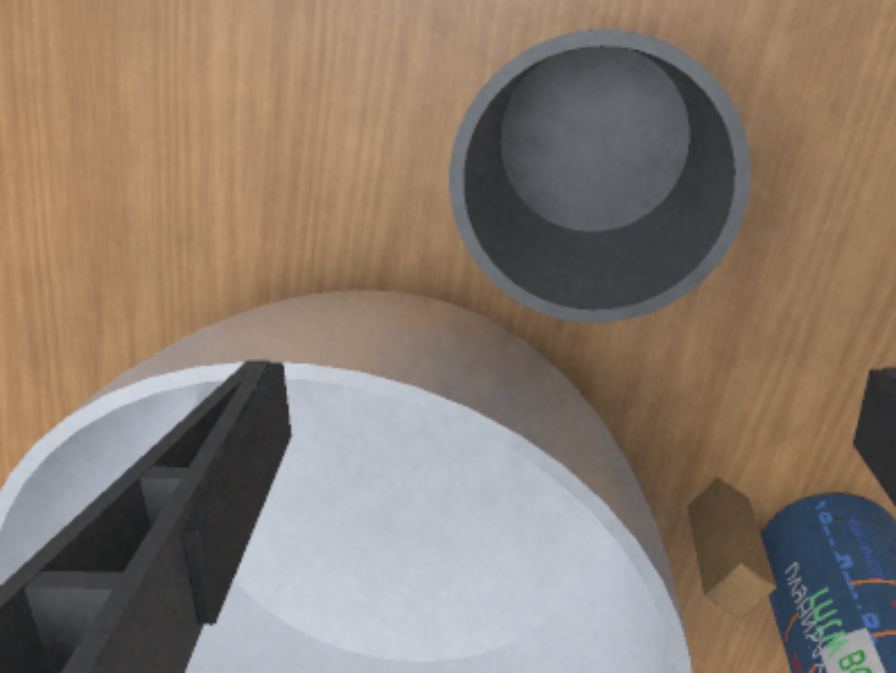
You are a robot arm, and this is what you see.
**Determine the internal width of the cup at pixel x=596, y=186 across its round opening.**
about 0.07 m

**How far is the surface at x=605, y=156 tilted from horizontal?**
about 0 deg

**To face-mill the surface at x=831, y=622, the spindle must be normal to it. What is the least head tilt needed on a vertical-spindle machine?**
about 90 deg

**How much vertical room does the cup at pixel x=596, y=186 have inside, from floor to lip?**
about 0.06 m

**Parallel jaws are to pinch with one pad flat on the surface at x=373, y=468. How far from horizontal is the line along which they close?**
about 90 deg

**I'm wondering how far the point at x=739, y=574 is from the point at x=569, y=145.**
about 0.15 m

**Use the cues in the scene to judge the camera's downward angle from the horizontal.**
about 64 deg

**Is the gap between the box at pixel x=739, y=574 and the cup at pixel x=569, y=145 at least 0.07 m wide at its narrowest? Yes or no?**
yes

